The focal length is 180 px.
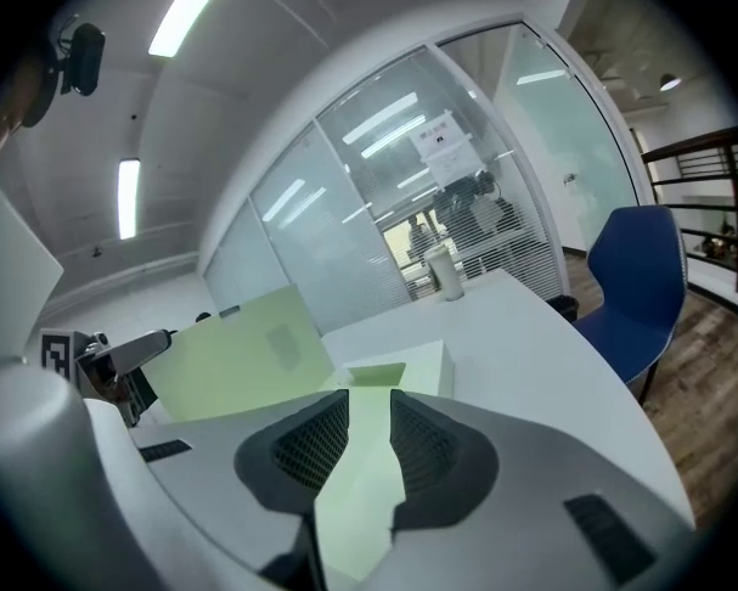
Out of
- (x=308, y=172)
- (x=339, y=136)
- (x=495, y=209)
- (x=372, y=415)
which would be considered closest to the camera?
(x=372, y=415)

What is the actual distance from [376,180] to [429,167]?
363 millimetres

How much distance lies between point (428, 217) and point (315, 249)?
0.93 meters

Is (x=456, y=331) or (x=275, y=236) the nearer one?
(x=456, y=331)

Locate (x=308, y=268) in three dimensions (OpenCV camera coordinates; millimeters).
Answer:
(-543, -246, 1590)

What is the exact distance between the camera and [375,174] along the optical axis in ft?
3.71

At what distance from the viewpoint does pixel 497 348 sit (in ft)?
0.89

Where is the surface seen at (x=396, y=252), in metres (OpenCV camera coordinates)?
(0.194, -0.300, 1.250)

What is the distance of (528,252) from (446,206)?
58.7cm

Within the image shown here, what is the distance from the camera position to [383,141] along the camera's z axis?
103.1 cm

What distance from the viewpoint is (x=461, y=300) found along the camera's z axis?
541 millimetres

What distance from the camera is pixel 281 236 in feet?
5.26

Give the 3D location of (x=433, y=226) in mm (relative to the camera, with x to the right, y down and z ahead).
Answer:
(411, -439, 1103)

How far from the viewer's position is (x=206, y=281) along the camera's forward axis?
2.58m

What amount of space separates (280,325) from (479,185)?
4.093ft

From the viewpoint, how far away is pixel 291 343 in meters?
0.35

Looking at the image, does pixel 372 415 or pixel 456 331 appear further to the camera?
pixel 456 331

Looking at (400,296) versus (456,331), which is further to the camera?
(400,296)

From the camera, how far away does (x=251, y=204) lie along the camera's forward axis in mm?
1633

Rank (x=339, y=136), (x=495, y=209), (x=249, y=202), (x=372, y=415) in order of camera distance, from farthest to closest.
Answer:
(x=249, y=202) > (x=339, y=136) > (x=495, y=209) > (x=372, y=415)

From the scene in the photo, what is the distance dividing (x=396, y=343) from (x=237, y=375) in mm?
381

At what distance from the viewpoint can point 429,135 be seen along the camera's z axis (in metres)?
0.92

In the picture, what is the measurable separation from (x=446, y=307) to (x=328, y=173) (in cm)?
131.4
